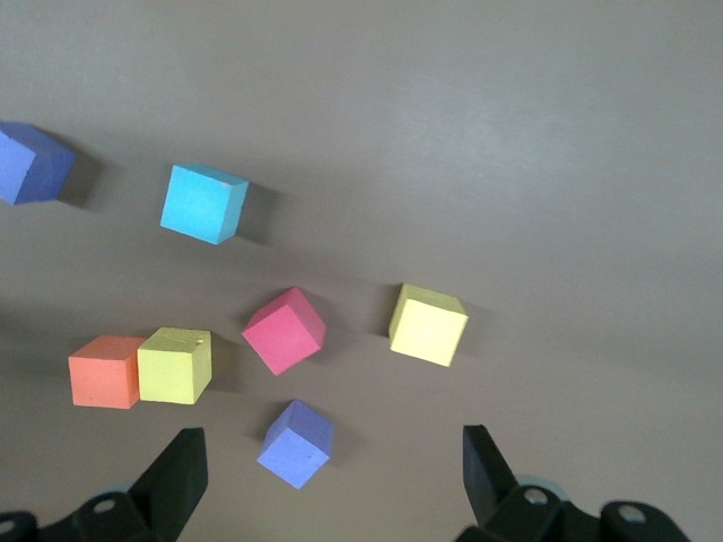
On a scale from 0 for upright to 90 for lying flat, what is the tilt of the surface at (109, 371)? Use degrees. 89
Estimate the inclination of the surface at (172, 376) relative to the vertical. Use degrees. 89
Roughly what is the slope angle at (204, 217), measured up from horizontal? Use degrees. 0
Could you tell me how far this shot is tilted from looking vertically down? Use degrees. 15
